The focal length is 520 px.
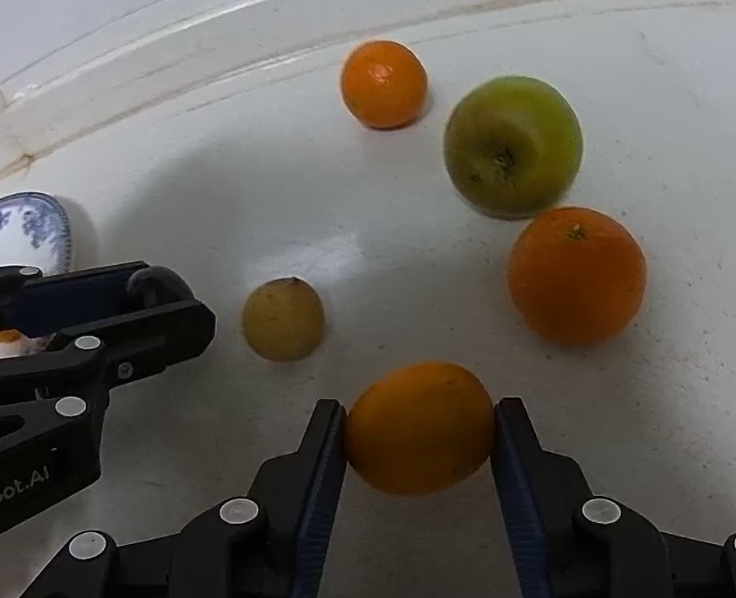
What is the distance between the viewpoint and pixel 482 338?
0.158 meters

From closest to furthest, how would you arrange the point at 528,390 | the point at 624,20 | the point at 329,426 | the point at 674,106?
the point at 329,426 → the point at 528,390 → the point at 674,106 → the point at 624,20

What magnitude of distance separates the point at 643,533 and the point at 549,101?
0.435 feet

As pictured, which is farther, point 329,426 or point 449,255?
point 449,255

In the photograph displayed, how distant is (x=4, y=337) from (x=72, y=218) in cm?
9.4

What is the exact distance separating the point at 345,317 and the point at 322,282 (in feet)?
0.063

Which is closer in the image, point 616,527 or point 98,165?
point 616,527

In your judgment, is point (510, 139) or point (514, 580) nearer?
point (514, 580)

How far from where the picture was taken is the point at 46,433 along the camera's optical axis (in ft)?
0.273

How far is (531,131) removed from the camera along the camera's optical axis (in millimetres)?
151

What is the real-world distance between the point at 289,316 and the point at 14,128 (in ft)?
0.991

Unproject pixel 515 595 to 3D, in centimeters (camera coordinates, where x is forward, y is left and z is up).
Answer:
(11.2, -3.5, -7.5)

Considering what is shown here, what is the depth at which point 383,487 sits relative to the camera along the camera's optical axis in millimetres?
112

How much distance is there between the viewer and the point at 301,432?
6.03 inches

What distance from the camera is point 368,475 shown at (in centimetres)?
11.3

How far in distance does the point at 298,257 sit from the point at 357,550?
110mm

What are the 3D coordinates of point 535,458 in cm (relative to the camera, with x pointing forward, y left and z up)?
(9.3, -3.1, -3.1)

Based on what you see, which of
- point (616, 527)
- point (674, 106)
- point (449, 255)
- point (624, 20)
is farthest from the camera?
point (624, 20)

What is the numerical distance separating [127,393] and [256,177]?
0.114 meters

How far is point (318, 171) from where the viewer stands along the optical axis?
0.226 m

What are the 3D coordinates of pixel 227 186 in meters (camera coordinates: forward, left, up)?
(0.235, 0.067, 0.052)

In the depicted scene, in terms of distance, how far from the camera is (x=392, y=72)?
20.5cm

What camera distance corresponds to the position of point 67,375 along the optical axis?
0.104 metres
